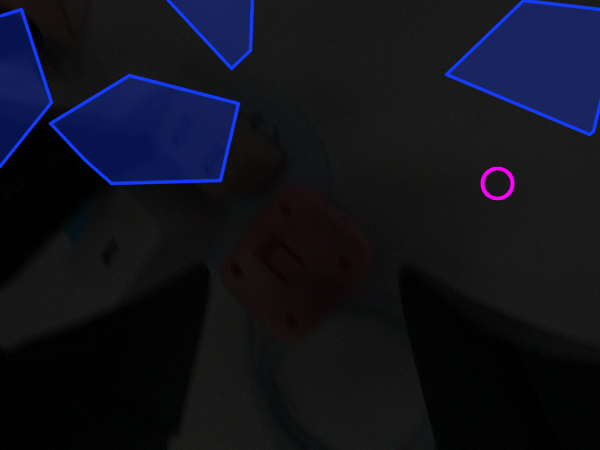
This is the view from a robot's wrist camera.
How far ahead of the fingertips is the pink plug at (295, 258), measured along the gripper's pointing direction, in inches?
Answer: Close to 0.6 inches.
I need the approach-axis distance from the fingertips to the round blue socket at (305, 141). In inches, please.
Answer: That'd be 2.6 inches.
